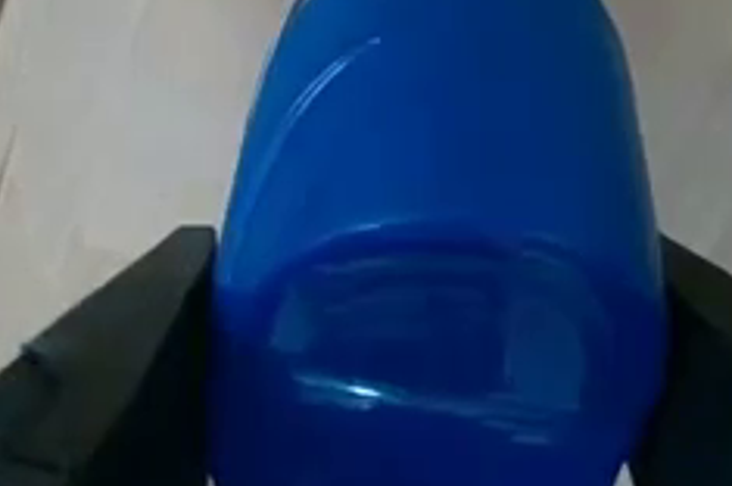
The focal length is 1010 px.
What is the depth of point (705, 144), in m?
0.16
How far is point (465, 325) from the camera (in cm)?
8.0
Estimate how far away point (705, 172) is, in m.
0.17
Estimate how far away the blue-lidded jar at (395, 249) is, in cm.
8.4
